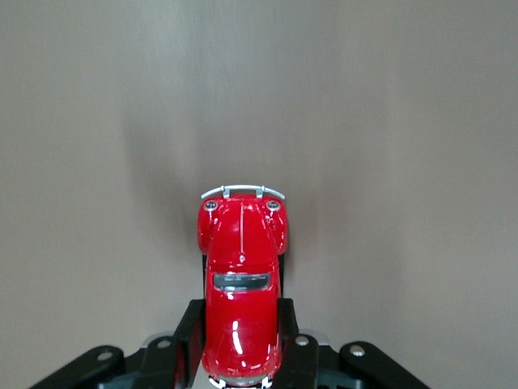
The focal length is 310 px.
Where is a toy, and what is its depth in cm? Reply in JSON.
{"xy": [241, 226], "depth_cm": 14.4}
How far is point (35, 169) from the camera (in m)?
0.166
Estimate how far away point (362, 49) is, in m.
0.165
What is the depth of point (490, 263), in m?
0.186
